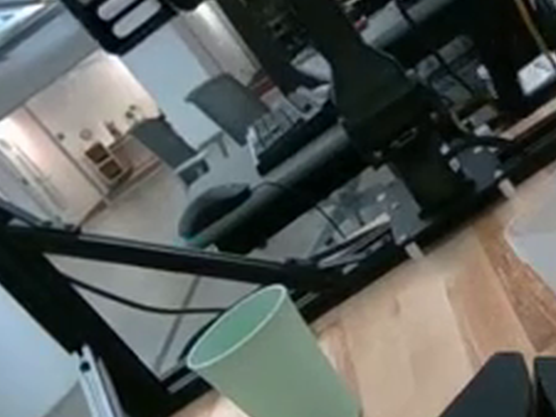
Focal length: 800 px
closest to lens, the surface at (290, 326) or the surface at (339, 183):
the surface at (290, 326)
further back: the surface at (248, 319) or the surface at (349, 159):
the surface at (349, 159)
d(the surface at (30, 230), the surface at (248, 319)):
291 mm
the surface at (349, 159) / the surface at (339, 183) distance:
41 mm
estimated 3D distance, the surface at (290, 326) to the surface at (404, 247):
271 mm
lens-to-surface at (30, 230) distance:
795 mm
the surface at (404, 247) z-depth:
782 mm
